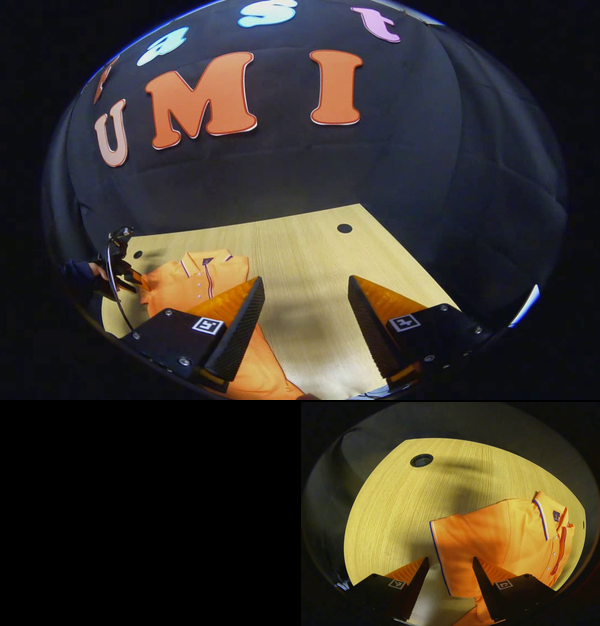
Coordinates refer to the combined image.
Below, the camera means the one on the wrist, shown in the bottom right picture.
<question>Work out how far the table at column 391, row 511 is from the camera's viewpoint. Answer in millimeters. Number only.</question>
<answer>181</answer>
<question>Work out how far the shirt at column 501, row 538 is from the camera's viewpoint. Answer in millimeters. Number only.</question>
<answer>158</answer>
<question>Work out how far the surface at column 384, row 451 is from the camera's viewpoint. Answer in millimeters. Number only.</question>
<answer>297</answer>
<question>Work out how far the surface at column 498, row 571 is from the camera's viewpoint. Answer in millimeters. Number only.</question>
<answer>89</answer>
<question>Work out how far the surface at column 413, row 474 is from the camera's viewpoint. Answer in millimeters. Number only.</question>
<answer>209</answer>
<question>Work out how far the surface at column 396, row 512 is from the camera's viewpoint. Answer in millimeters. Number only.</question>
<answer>180</answer>
